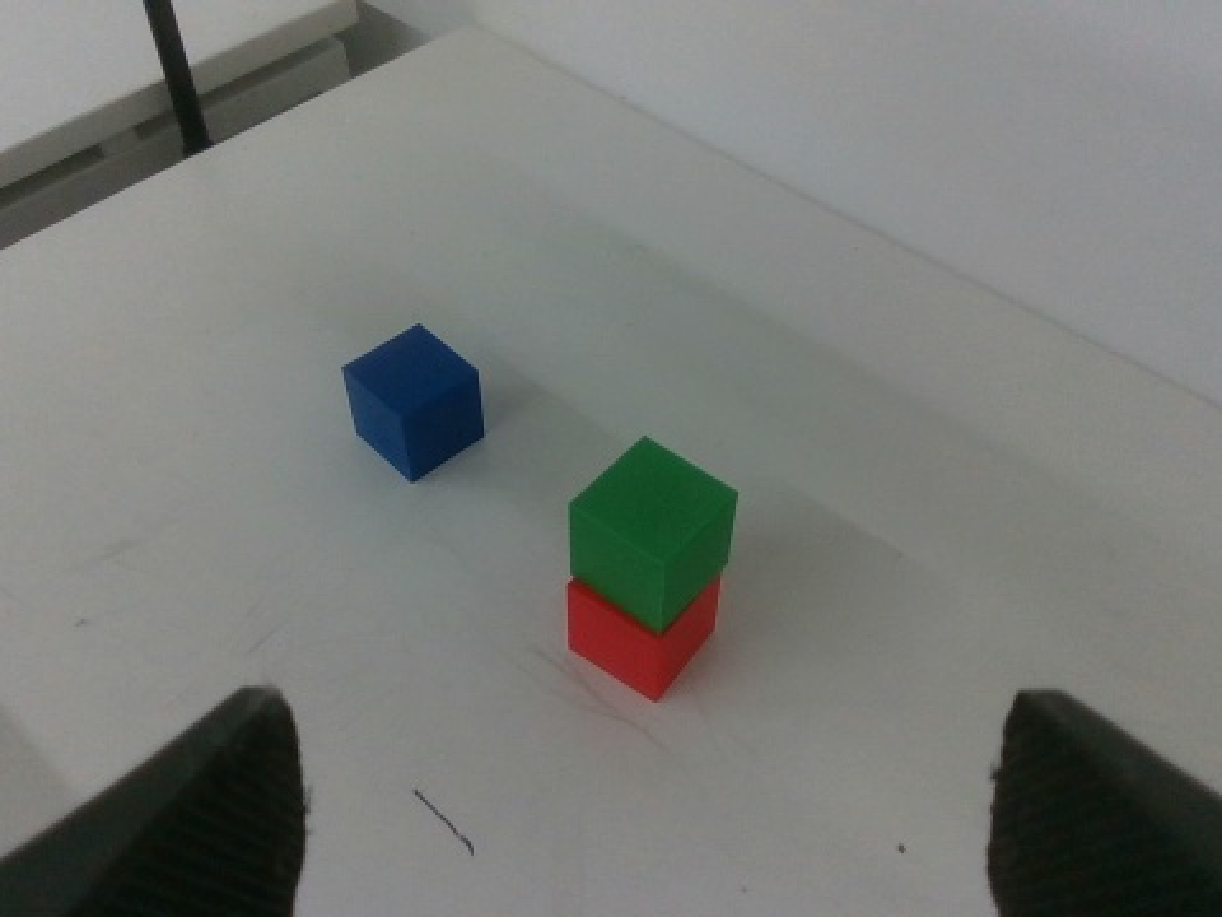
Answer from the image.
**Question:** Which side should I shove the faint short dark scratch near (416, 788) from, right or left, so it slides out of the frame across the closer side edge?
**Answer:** Right

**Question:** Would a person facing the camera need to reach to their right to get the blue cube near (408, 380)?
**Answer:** Yes

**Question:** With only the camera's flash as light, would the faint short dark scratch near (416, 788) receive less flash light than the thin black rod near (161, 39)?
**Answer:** No

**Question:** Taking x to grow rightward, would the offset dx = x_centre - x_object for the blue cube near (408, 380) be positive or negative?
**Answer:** Positive

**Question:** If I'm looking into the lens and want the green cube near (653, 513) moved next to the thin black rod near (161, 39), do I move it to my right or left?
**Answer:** Right

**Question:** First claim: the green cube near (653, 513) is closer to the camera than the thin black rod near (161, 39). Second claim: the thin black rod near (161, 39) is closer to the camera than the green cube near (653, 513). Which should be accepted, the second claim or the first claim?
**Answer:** The first claim

